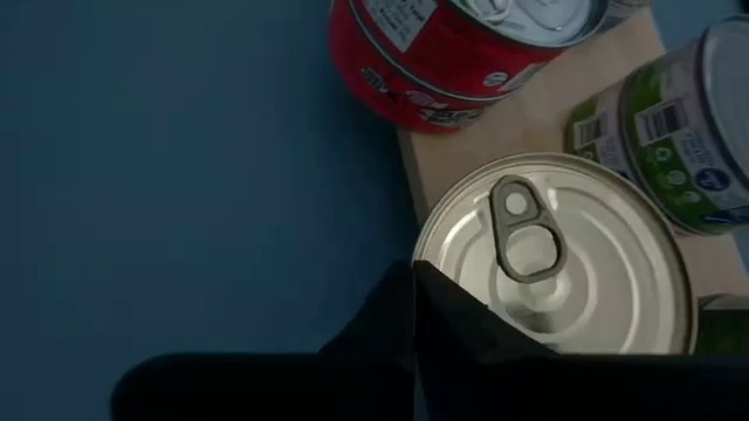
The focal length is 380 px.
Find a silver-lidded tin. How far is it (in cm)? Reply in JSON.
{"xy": [599, 299], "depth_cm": 12.7}
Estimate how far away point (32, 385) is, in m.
0.127
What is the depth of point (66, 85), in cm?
15.1
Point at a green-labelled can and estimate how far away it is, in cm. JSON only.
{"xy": [685, 92], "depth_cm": 13.9}
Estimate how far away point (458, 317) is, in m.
0.071
